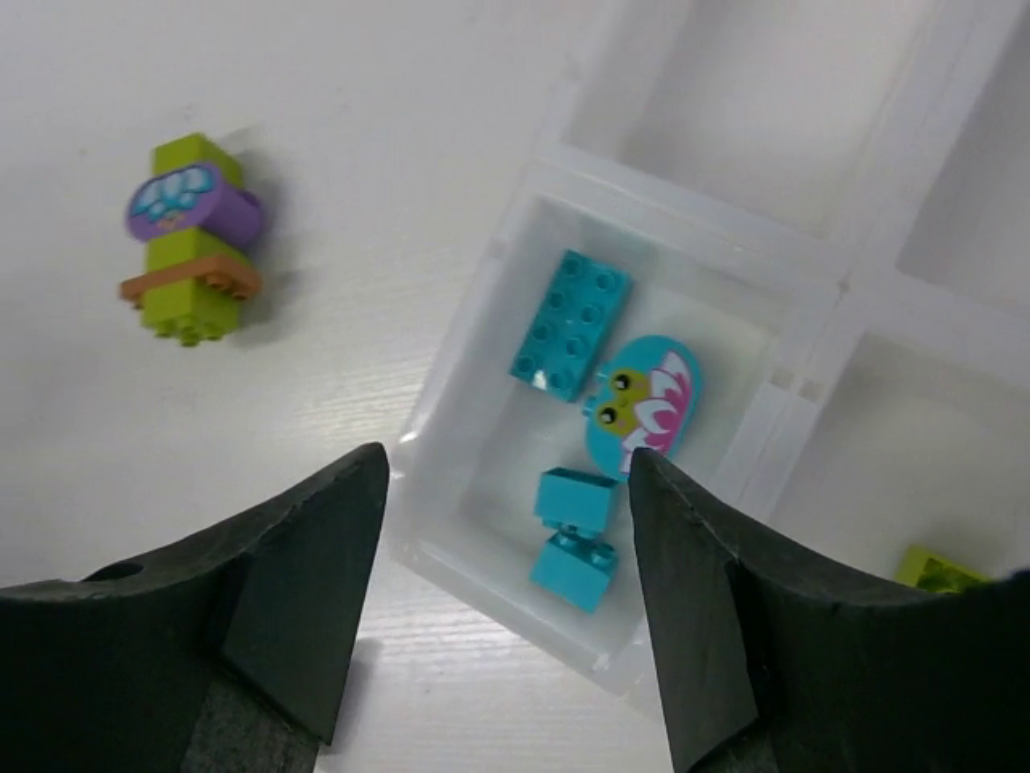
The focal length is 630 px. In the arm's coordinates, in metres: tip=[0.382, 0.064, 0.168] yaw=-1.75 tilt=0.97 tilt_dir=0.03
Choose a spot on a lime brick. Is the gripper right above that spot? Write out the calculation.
Lime brick: at (190, 148)
Spot straight below the gripper: (604, 445)
Gap right in the image: about -0.215 m
Gap up in the image: about 0.153 m
Image right, in the arm's axes = (cos(yaw), sin(yaw)) = (cos(-1.75), sin(-1.75)) = (-0.178, -0.984)
Image up, in the arm's axes = (-sin(yaw), cos(yaw)) = (0.984, -0.178)
Move = gap right * image right + gap up * image up = -0.215 * (-0.178, -0.984) + 0.153 * (0.984, -0.178) = (0.189, 0.184) m
New position = tip + move = (0.382, 0.064) + (0.189, 0.184) = (0.571, 0.248) m
Distance to move = sqrt(0.189^2 + 0.184^2) = 0.264 m
Lined up (within 0.02 m)? 0.264 >= 0.02, so no
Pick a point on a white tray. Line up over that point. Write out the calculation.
White tray: at (802, 177)
Spot straight below the gripper: (604, 445)
Gap right in the image: about 0.085 m
Gap up in the image: about 0.117 m
Image right, in the arm's axes = (cos(yaw), sin(yaw)) = (cos(-1.75), sin(-1.75)) = (-0.178, -0.984)
Image up, in the arm's axes = (-sin(yaw), cos(yaw)) = (0.984, -0.178)
Move = gap right * image right + gap up * image up = 0.085 * (-0.178, -0.984) + 0.117 * (0.984, -0.178) = (0.100, -0.104) m
New position = tip + move = (0.382, 0.064) + (0.100, -0.104) = (0.482, -0.040) m
Distance to move = sqrt(0.100^2 + (-0.104)^2) = 0.144 m
Lined up to begin with (within 0.02 m)? 0.144 >= 0.02, so no
